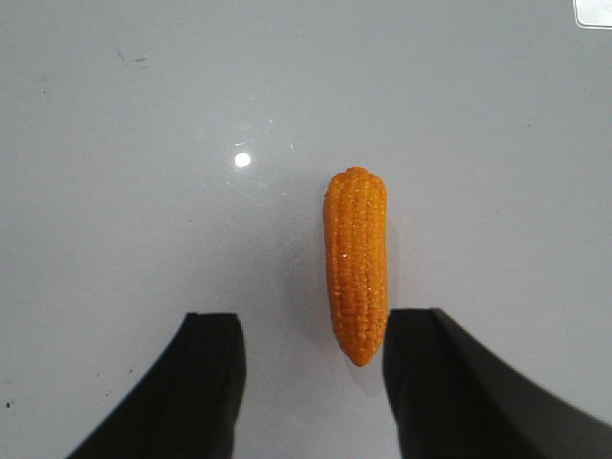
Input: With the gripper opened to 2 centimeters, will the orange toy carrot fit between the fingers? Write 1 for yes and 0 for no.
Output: 0
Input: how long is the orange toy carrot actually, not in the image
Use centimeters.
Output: 13.6
